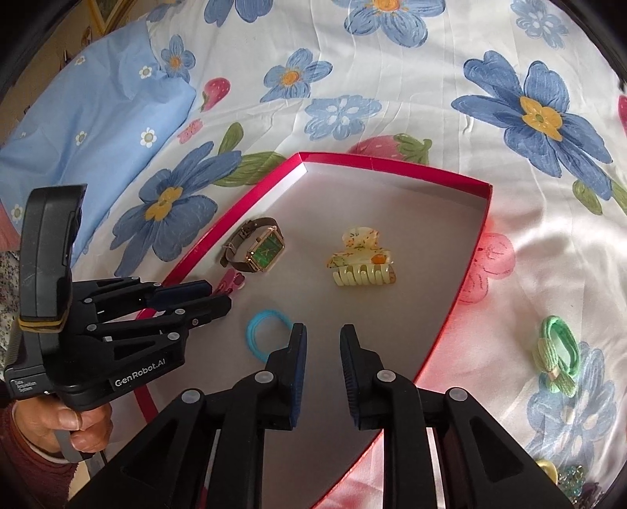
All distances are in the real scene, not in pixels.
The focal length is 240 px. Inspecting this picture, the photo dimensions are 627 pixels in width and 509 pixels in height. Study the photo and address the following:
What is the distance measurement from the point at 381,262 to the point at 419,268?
0.115 feet

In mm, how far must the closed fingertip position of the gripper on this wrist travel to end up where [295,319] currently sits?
37

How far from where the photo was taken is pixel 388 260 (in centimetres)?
13.7

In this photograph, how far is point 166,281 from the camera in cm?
19.8

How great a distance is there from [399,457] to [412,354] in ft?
0.286

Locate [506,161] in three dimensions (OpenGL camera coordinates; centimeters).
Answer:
(19.1, 10.9, -17.2)

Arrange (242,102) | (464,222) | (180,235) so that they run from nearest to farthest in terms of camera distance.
(464,222) → (180,235) → (242,102)

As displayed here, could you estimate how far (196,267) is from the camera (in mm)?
216

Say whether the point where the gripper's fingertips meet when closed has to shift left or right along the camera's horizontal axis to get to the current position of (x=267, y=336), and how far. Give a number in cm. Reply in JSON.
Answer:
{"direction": "left", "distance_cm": 3.6}

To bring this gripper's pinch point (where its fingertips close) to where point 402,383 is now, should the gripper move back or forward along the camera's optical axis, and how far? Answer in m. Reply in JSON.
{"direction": "back", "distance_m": 0.053}

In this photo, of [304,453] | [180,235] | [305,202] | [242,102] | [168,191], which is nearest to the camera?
[304,453]

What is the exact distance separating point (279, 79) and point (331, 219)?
1.165ft

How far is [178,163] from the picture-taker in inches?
15.11

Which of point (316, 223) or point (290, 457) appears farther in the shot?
point (316, 223)

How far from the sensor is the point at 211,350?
0.548ft

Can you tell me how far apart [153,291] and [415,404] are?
18.3cm

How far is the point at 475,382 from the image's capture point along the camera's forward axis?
105 mm

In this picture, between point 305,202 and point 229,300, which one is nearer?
point 229,300

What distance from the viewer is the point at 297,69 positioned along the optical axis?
1.085 ft

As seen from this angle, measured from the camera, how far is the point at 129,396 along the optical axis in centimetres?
15.6

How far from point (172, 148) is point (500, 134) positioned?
0.608m

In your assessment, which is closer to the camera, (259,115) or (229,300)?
(229,300)

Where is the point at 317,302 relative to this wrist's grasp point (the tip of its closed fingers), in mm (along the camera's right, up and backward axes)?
(-1, 13, -37)

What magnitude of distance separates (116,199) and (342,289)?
23.29 inches

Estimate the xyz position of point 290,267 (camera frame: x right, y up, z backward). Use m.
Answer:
(-0.022, 0.001, -0.192)

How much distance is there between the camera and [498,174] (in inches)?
6.55

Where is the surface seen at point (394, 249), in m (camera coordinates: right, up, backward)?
(0.055, 0.014, -0.170)
